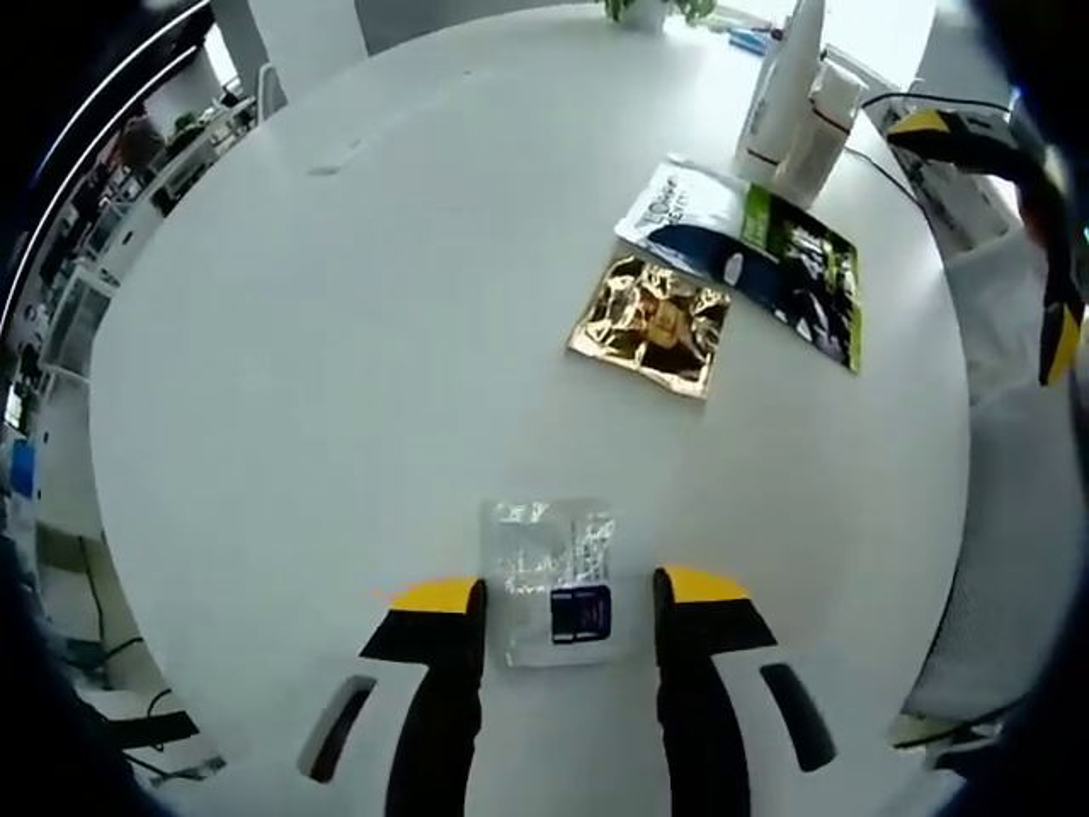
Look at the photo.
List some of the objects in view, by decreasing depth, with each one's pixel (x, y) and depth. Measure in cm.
- gold foil packet: [652, 320]; 15.7 cm
- clear plastic packet: [547, 572]; 12.3 cm

